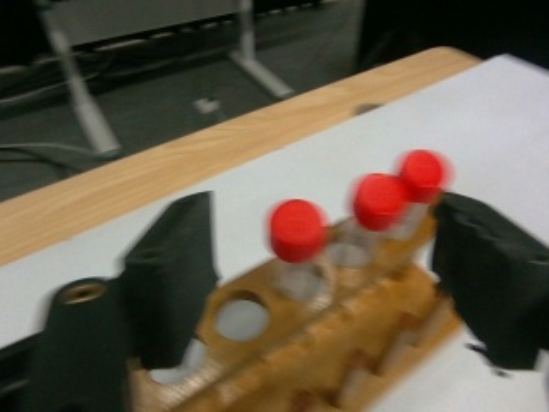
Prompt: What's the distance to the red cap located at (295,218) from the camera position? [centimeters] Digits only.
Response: 11.9

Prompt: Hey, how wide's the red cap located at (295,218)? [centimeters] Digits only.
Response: 1.8

